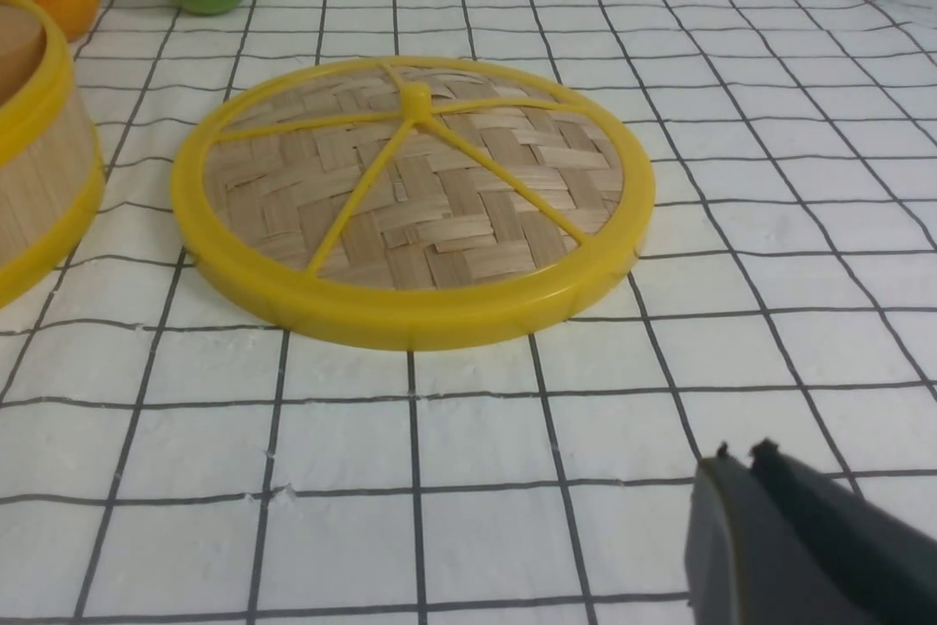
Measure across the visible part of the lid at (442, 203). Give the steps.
Actual span ≈ 21.0 cm
Endpoints: (174, 203), (653, 203)
Span in pixels = 653 − 174 = 479 px
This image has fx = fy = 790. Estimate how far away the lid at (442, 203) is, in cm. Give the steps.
Distance from the camera = focal length × actual span / span in pixels = 790 × 21.0 / 479 = 34.6 cm
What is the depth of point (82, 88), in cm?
45.8
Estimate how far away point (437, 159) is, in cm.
34.4
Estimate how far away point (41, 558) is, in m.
0.237
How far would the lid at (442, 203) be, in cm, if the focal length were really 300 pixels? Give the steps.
Distance from the camera = focal length × actual span / span in pixels = 300 × 21.0 / 479 = 13.2 cm
